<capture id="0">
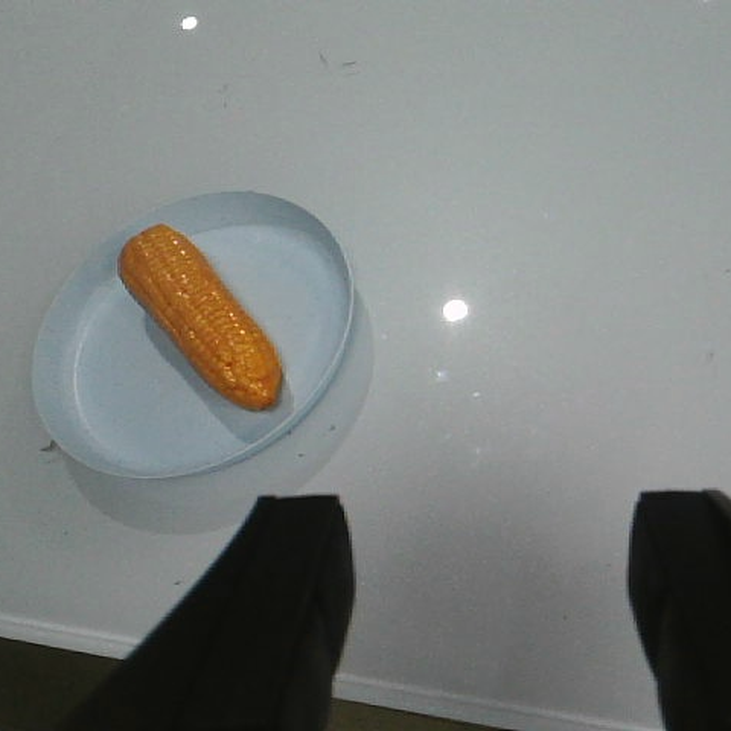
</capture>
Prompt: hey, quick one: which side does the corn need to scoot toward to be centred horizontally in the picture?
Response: right

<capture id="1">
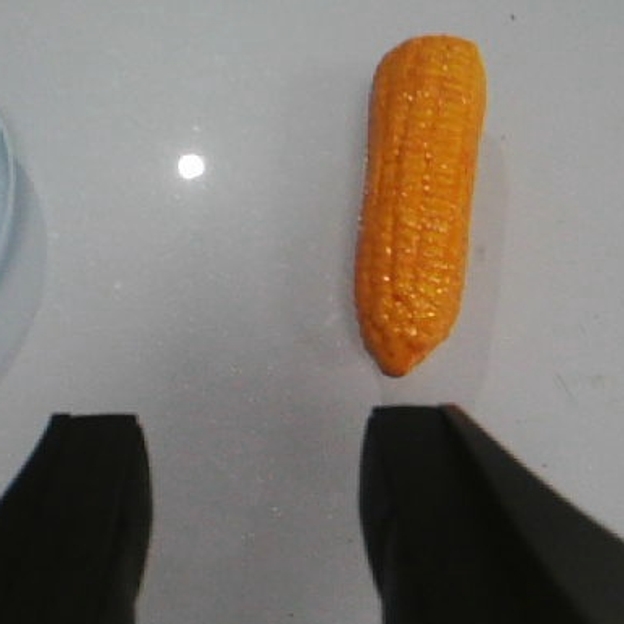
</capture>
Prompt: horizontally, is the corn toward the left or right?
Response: right

